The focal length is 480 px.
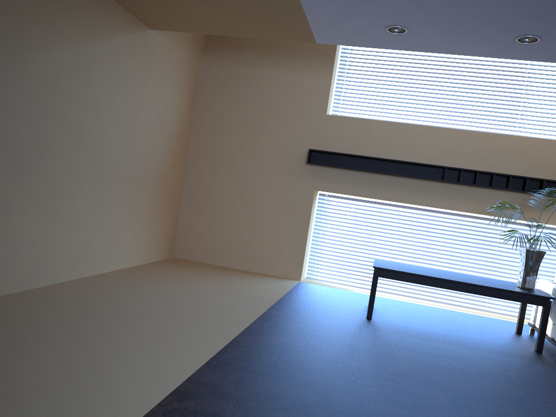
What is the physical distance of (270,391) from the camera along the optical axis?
9.98ft

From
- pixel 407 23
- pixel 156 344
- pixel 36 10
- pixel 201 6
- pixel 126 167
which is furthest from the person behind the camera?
pixel 126 167

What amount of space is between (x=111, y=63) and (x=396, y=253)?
4.74 meters

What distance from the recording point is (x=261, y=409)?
9.10ft

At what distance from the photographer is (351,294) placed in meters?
6.86

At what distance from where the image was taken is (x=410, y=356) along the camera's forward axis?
14.0 feet

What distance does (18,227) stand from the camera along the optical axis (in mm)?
4304

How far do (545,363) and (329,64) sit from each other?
4835 millimetres

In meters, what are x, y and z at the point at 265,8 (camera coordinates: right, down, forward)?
(-0.13, -2.09, 4.73)

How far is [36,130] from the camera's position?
4330mm

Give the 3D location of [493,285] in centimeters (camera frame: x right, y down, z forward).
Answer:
(239, 71, 533)

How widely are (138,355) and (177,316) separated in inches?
42.6

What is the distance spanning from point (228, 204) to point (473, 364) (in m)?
4.37

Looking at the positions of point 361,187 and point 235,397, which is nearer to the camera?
point 235,397

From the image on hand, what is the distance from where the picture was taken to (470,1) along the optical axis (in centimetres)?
392

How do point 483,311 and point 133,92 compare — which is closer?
point 133,92

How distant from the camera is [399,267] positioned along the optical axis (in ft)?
18.5

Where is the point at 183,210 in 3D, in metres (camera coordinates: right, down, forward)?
(-1.51, -0.16, 7.70)

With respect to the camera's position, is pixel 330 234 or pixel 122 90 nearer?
pixel 122 90

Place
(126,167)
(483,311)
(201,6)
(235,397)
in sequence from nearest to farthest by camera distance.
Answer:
(235,397) → (201,6) → (126,167) → (483,311)

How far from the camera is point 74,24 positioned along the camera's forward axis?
4.60 meters

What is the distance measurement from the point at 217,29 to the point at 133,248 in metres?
2.97

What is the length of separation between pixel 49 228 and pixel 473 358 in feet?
13.9
